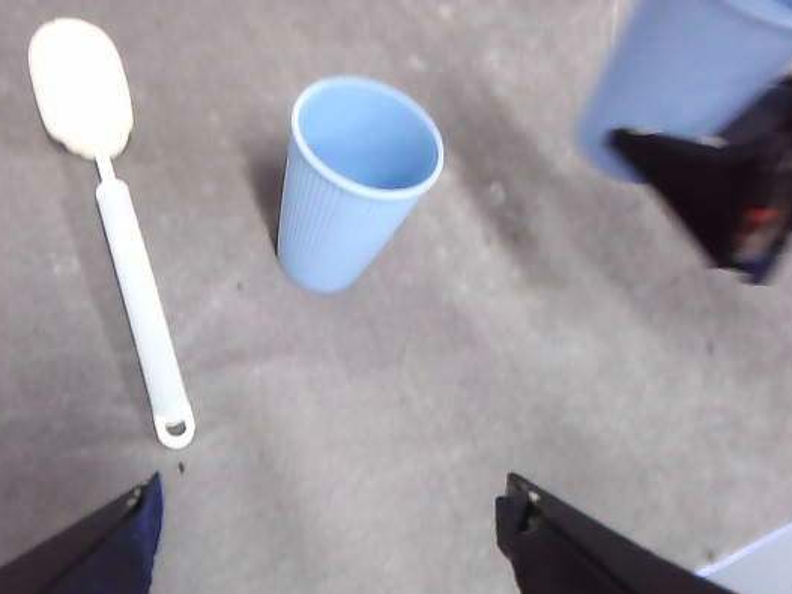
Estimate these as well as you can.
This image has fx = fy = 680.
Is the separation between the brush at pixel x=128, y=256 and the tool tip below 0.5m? Yes
